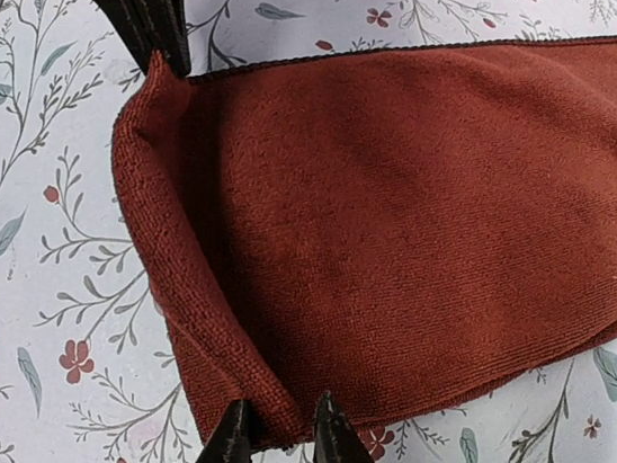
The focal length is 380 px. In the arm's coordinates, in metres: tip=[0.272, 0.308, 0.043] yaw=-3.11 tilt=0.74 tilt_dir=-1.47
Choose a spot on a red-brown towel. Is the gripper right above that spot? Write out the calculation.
Red-brown towel: at (394, 230)
Where the gripper would land: (289, 392)
Gap right in the picture ≈ 0.040 m
Gap up in the picture ≈ 0.057 m
Picture right, in the arm's axes = (cos(yaw), sin(yaw)) = (cos(-3.11), sin(-3.11)) = (-1.000, -0.032)
Picture up, in the arm's axes = (-sin(yaw), cos(yaw)) = (0.032, -1.000)
Move = gap right · picture right + gap up · picture up = 0.040 · (-1.000, -0.032) + 0.057 · (0.032, -1.000) = (-0.038, -0.058) m
Goal = tip + move = (0.272, 0.308) + (-0.038, -0.058) = (0.234, 0.250) m
Length of the move = √((-0.038)² + (-0.058)²) = 0.069 m
Lined up (within 0.02 m)? 0.069 ≥ 0.02, so no
